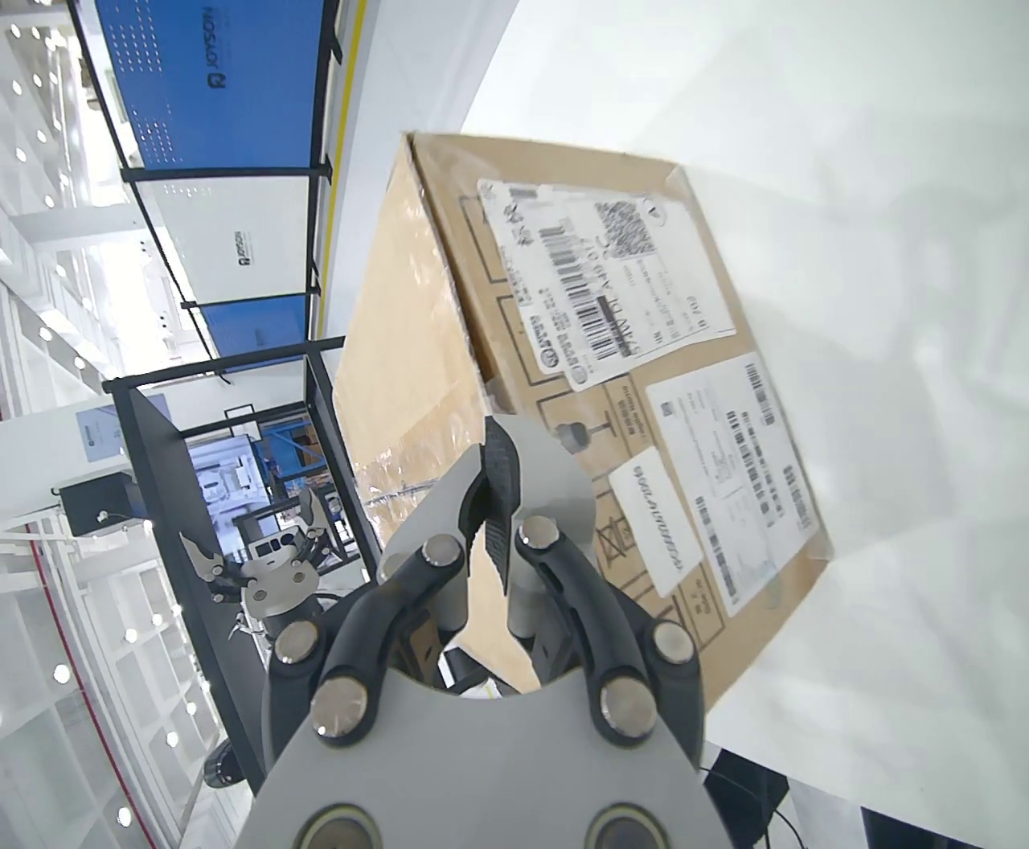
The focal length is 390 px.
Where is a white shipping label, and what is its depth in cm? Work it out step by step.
Pixel: (645, 490)
Edge pixels: (631, 460), (682, 579)
Span in pixels = √((682 − 631)² + (579 − 460)²) = 129 px
True span ≈ 5.1 cm
Depth = focal length × true span / span in pixels = 390 × 5.1 / 129 = 15.4 cm
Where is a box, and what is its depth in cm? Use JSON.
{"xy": [595, 252], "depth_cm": 16.0}
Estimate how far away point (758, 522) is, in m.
0.181
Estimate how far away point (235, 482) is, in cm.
313.2
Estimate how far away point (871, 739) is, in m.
0.213
